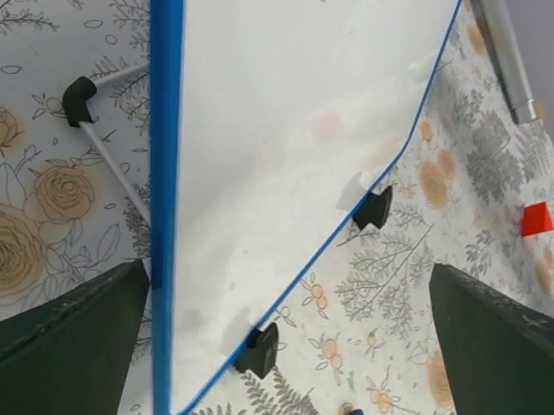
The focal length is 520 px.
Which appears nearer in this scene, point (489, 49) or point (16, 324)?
point (16, 324)

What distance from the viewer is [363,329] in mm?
350

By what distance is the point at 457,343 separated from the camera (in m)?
0.116

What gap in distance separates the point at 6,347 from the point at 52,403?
0.013 m

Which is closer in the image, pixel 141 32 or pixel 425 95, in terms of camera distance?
pixel 141 32

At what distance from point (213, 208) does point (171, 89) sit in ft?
0.169

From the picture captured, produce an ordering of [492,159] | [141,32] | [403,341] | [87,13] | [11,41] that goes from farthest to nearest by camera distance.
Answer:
1. [492,159]
2. [403,341]
3. [141,32]
4. [87,13]
5. [11,41]

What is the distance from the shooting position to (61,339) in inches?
3.61

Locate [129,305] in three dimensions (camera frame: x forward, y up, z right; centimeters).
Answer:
(12.7, -2.4, -3.6)

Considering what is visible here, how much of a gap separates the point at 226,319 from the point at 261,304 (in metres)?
0.039

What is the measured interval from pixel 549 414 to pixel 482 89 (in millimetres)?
605

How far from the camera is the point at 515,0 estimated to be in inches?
28.36

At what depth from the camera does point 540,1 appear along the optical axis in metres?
0.703

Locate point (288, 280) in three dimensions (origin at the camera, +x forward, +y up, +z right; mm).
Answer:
(270, -38, 6)

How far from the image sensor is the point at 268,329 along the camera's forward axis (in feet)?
0.828

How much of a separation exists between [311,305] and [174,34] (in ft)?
0.830

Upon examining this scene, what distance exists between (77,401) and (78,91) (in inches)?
7.45

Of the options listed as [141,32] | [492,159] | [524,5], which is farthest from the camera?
[524,5]

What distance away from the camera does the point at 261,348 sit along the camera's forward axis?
25.3 centimetres

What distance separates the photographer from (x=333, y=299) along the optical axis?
339 mm

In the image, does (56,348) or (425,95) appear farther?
(425,95)

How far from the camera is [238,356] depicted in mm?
265

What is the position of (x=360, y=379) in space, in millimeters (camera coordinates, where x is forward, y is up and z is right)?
(335, -113, 55)
